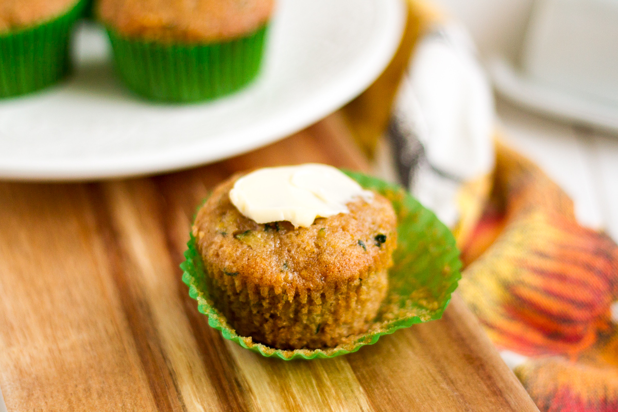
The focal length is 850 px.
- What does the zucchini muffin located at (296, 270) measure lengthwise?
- 0.062 metres, roughly.
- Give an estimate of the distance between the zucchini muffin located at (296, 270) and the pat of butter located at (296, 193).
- I get 0.027 metres.
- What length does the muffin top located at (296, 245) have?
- Roughly 0.067 metres.
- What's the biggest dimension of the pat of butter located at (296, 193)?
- My estimate is 0.049 metres.
